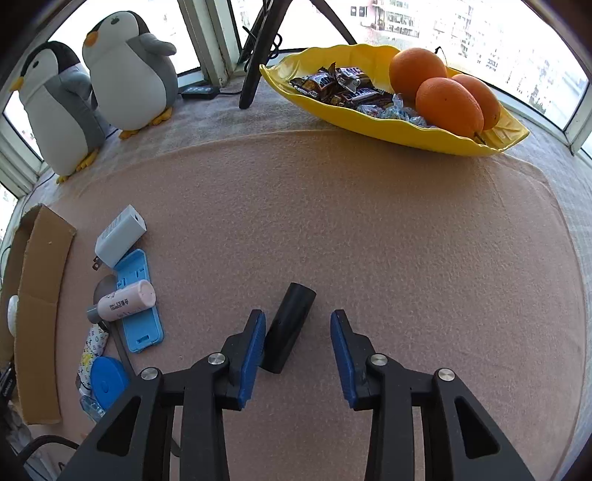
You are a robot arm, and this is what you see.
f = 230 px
Is the black cylinder at (287, 326) more in the foreground than the desk at (370, 222)? True or false?
=> True
Is the spot at (401, 101) more in the foreground than the spot at (207, 366)? True or false?
=> False
Is the spot at (341, 270) more in the foreground than the spot at (362, 372)? True or false?
=> False
How far is the desk at (370, 222) away from the black cylinder at (287, 326) in inches? Tell me briefly.
=> The distance is about 3.6 in.
What's the camera's distance to the spot at (318, 307) in inches? Tell me briefly.
=> The spot at (318, 307) sits about 5.4 in away.
